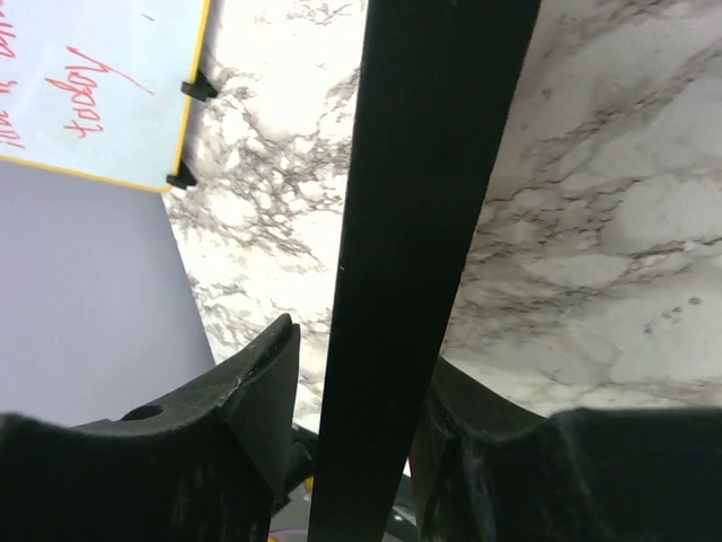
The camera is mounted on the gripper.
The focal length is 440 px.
Where along the depth axis is the spot at pixel (x=570, y=53), counting from the camera? Reply in plain English.
The spot at pixel (x=570, y=53) sits about 28.1 centimetres away.
Between the spot at pixel (x=84, y=471) and the spot at pixel (x=334, y=158), what's the distance? Reply in plain English.
My estimate is 43.1 centimetres.
Okay, the spot at pixel (x=683, y=304) versus the spot at pixel (x=334, y=158): which one's closer to the camera? Reply in plain English.
The spot at pixel (x=683, y=304) is nearer the lens.
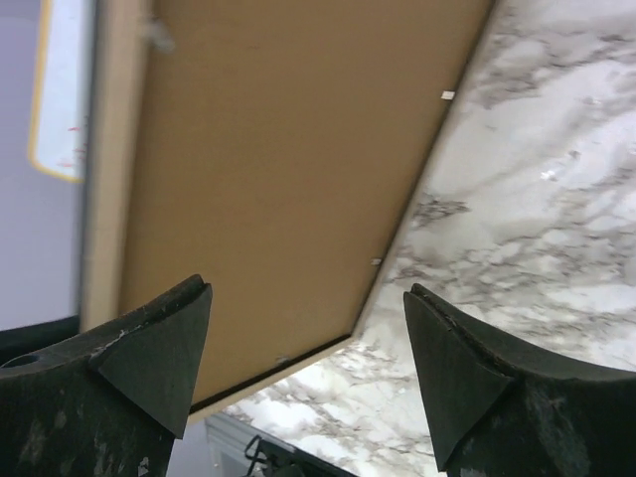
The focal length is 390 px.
Where along the depth axis is the spot at pixel (x=280, y=407), counting from the camera? Reply in plain English.
The spot at pixel (x=280, y=407) sits about 66.5 centimetres away.
Between the spot at pixel (x=133, y=304) and the spot at pixel (x=248, y=400), what's the distance? Reply in plain English.
My estimate is 56.4 centimetres.
Okay, the spot at pixel (x=479, y=448) versus the spot at pixel (x=212, y=154): which one's closer to the camera? Reply in plain English.
The spot at pixel (x=479, y=448) is nearer the lens.
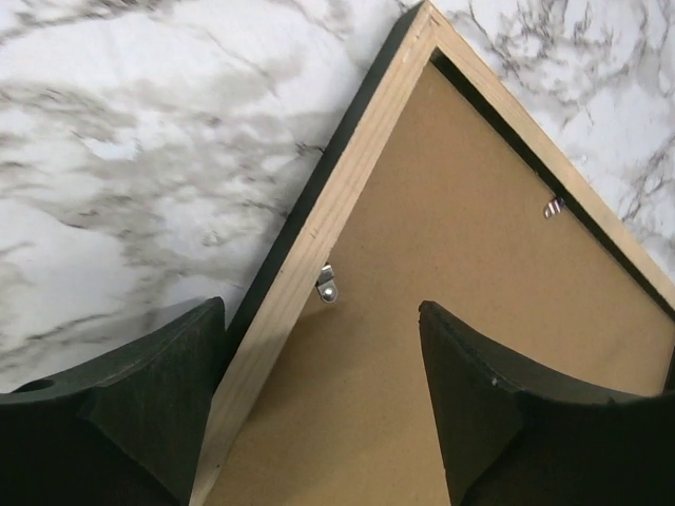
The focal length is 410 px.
Where along the depth axis is the spot at pixel (x=186, y=188), counting from the camera? Reply in plain English.
The spot at pixel (x=186, y=188) sits about 14.7 centimetres away.
Between the spot at pixel (x=186, y=188) and the spot at pixel (x=512, y=278), what's the distance? Reply in plain English.
My estimate is 18.0 centimetres.
Okay, the spot at pixel (x=445, y=224) versus the spot at pixel (x=250, y=298): which one's closer to the camera? Reply in plain English.
The spot at pixel (x=250, y=298) is nearer the lens.
